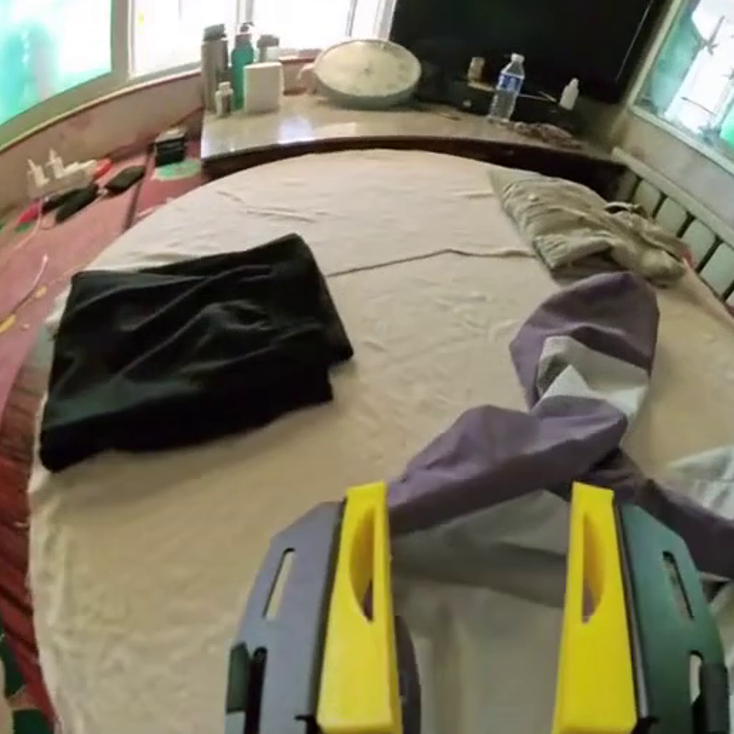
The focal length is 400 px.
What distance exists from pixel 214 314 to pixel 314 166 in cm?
55.0

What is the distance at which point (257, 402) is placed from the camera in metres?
0.376

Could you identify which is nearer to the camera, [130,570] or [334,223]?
[130,570]

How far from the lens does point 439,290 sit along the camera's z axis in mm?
529

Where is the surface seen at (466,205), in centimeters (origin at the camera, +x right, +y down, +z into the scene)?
(16.5, -30.4, 72.1)

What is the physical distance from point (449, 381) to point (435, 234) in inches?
12.35

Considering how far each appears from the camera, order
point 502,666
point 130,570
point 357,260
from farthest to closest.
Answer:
point 357,260
point 130,570
point 502,666

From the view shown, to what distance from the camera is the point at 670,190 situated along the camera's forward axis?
999 mm

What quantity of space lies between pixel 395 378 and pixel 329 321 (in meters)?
0.090

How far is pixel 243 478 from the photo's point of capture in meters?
0.345

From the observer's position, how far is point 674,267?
1.971 ft

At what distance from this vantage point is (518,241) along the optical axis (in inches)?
25.17

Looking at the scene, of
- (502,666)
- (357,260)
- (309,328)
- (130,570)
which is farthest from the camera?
(357,260)

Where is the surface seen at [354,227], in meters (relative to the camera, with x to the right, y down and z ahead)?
(-0.027, -0.218, 0.635)

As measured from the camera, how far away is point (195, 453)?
0.362 m

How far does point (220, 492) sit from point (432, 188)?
666mm

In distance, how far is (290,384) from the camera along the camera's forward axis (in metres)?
0.385

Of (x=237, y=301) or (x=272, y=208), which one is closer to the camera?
(x=237, y=301)

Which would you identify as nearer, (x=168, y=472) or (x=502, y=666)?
(x=502, y=666)

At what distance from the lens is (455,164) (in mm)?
882

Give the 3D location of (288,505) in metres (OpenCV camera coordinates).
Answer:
(-0.069, 0.111, 0.327)

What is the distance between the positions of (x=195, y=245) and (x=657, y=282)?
30.25 inches

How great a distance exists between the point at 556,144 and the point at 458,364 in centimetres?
103.8
